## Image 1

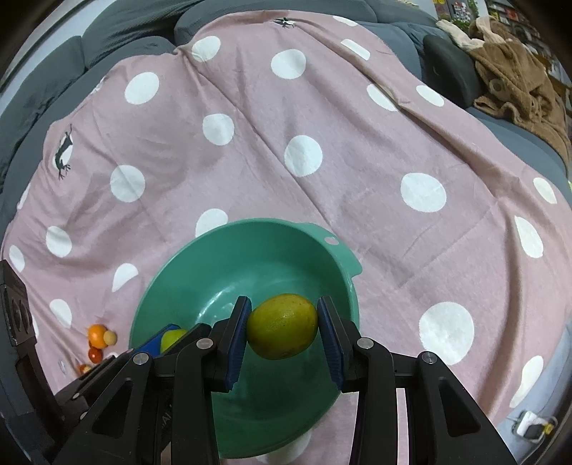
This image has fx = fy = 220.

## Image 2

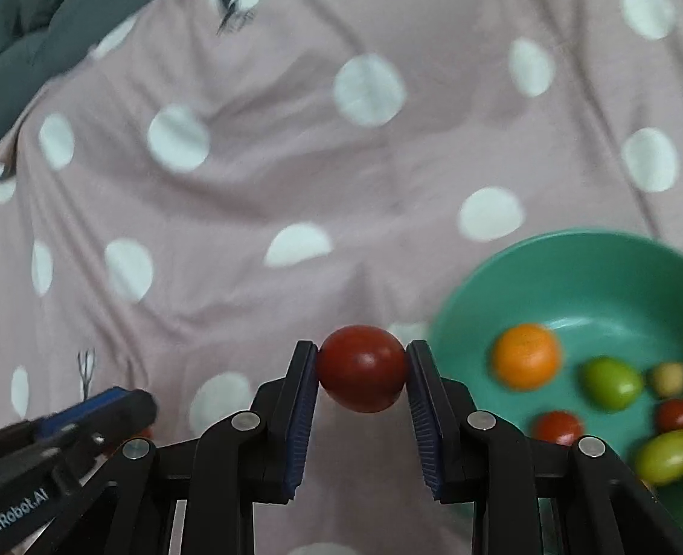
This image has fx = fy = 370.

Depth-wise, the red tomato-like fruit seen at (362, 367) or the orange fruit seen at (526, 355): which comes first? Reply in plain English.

For the red tomato-like fruit seen at (362, 367) versus the orange fruit seen at (526, 355), closer to the camera is the red tomato-like fruit.

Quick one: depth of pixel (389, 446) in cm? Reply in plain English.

The image puts pixel (389, 446) at a depth of 20.8 cm.

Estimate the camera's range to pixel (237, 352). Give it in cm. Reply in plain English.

The distance from the camera to pixel (237, 352) comes out to 34.0 cm.

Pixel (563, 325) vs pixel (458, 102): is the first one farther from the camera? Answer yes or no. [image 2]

no

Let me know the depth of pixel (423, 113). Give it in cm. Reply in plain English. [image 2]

The image puts pixel (423, 113) at a depth of 34.5 cm.

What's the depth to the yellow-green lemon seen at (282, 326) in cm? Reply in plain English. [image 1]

The distance from the camera to the yellow-green lemon seen at (282, 326) is 9.9 cm.

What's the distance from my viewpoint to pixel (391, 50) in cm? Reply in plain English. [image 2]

Seen from the camera, pixel (391, 50) lies at a depth of 30.7 cm.

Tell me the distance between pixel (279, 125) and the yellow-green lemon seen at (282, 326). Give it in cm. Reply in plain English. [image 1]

The estimated distance from the yellow-green lemon seen at (282, 326) to pixel (279, 125) is 33.5 cm.

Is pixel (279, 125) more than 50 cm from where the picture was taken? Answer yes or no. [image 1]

no

